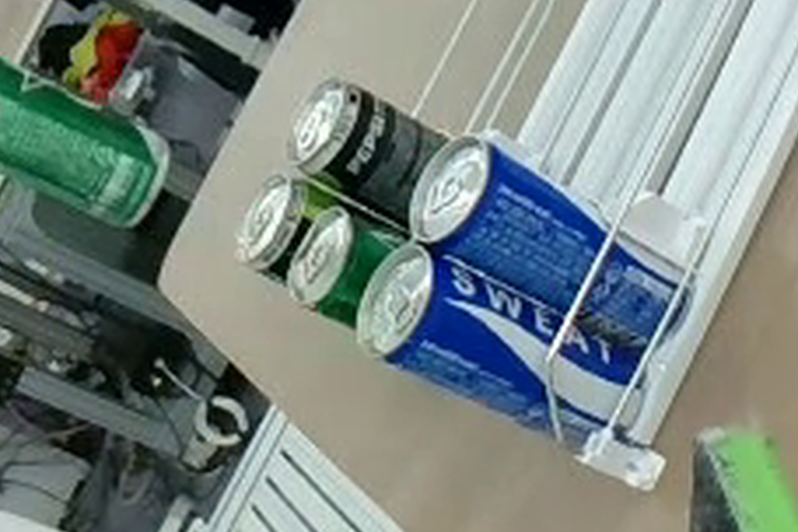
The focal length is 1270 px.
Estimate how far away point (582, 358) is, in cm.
57.6
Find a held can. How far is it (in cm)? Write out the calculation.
Pixel: (26, 131)
Edges: (14, 178), (58, 86)
Size in pixels = √((58 - 14)² + (178 - 86)²) = 102 px
Real size ≈ 5.0 cm
Distance from the camera = focal length × real size / size in pixels = 1270 × 5.0 / 102 = 62.3 cm
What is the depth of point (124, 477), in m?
3.250
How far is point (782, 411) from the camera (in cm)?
52.9
